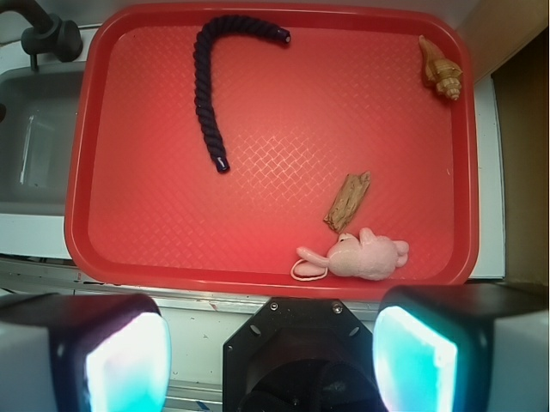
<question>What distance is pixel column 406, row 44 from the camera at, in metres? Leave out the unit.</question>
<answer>0.301</answer>
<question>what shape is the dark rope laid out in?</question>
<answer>It's bent into a curved hook, like an upside-down J.</answer>
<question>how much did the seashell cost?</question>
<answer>Can't tell from a photo.</answer>
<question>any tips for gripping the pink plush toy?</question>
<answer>Grip it gently around the body, since it's soft and will squash, and watch the loose string loop.</answer>
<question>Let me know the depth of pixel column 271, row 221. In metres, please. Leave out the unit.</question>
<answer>0.285</answer>
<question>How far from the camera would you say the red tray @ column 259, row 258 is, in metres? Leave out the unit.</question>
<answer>0.281</answer>
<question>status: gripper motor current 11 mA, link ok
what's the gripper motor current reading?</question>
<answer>The gripper motor current is 11 mA.</answer>
